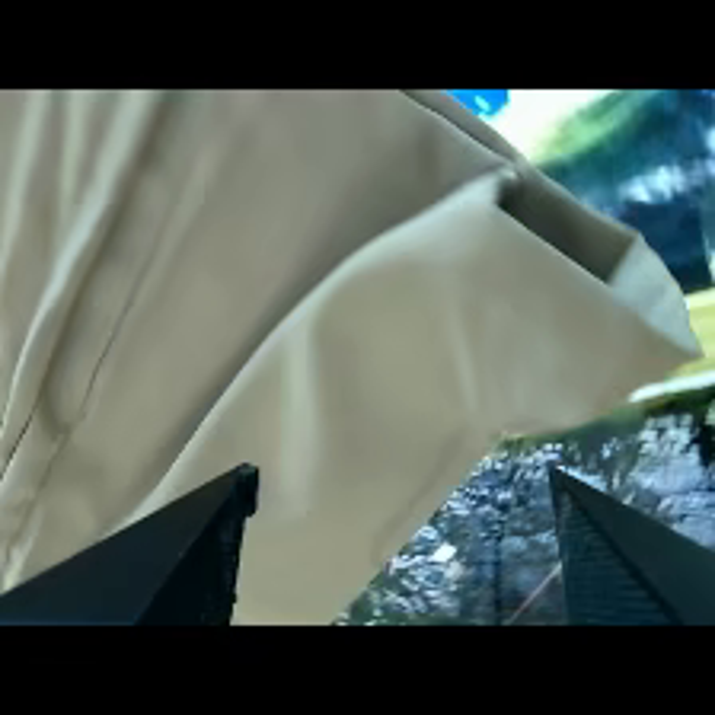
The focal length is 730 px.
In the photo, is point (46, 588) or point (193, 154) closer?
point (46, 588)

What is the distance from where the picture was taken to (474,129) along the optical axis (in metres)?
0.274

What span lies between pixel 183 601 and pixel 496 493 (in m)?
0.255

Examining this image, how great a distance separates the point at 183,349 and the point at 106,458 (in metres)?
0.091

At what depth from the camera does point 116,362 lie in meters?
0.375

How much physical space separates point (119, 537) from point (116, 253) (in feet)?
0.781

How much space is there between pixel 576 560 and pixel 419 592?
268 millimetres

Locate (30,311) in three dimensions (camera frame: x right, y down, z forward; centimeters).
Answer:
(-14.6, -4.4, 37.6)

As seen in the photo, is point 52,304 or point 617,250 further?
point 52,304

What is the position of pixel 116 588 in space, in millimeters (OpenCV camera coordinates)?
(-29, 28, 108)

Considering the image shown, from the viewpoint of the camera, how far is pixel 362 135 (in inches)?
11.22

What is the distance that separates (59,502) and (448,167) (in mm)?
298

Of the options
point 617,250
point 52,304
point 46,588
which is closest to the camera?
point 46,588

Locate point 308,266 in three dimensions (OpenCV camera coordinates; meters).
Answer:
(-0.003, -0.057, 0.319)

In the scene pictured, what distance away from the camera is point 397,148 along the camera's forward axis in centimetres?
28.4

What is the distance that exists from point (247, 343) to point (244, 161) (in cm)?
8.5

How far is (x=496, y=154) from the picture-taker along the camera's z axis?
27.5 centimetres

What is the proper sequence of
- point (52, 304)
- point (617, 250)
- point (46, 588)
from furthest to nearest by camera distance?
point (52, 304), point (617, 250), point (46, 588)

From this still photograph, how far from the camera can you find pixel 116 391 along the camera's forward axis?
38.3 cm

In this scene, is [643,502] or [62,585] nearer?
[62,585]

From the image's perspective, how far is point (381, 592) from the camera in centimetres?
41.0

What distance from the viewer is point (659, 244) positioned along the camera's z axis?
0.277 metres

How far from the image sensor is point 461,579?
15.40 inches
